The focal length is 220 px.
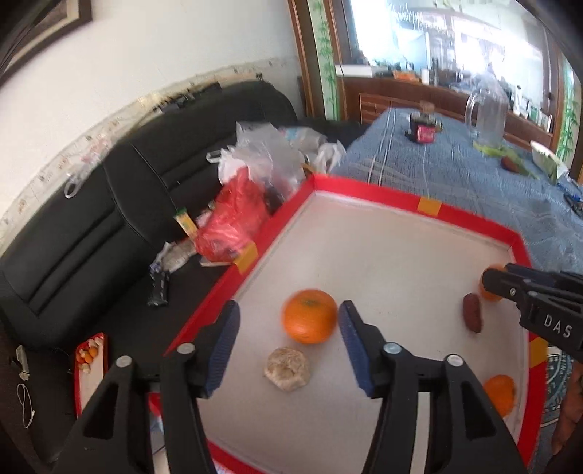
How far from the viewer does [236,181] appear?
61.0cm

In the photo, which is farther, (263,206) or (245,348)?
(263,206)

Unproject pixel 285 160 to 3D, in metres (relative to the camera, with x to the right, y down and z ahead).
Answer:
(-0.012, -0.267, 0.668)

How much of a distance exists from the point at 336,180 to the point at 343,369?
0.19 metres

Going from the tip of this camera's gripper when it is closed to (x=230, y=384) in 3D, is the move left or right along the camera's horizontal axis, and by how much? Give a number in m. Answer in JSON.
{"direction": "left", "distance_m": 0.037}

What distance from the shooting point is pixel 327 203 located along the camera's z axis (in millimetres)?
241

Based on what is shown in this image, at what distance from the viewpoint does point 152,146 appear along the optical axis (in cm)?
68.1

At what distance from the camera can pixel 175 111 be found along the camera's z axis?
2.436ft

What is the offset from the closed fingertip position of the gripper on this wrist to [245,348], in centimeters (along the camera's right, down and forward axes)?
(-2.9, 3.3, 0.6)

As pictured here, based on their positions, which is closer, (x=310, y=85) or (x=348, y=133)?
(x=348, y=133)

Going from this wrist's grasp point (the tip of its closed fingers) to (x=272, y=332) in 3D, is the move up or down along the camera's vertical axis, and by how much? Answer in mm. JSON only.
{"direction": "down", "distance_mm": 23}

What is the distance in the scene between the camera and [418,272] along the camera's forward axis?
166mm

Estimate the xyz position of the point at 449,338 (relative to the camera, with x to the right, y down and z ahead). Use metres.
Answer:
(0.114, 0.066, 0.121)

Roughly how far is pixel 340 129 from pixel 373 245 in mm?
1059

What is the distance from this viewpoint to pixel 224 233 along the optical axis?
0.57 metres

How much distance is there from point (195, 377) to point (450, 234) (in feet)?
0.80

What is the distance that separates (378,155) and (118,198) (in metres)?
0.81

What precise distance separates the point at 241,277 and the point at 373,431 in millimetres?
139

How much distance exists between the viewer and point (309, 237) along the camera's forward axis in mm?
207

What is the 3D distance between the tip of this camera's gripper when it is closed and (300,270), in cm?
5.2

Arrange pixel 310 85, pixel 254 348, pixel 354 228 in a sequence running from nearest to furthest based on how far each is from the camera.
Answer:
pixel 254 348 → pixel 354 228 → pixel 310 85

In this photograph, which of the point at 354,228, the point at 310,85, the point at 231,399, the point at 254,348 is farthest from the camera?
the point at 310,85

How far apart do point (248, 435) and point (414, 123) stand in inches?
20.24

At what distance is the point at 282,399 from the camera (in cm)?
11.1

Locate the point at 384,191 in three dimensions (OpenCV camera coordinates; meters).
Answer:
(0.101, -0.059, 0.221)

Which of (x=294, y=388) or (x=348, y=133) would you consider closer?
(x=294, y=388)

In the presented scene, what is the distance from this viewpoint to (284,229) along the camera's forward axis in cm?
20.7
